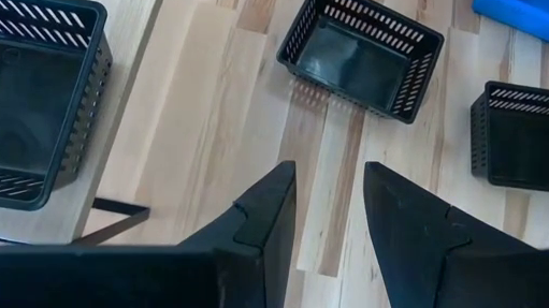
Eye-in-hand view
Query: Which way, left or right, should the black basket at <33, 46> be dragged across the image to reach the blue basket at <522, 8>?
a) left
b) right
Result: b)
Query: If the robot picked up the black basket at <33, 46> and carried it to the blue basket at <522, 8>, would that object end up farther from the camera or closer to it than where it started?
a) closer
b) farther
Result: b)
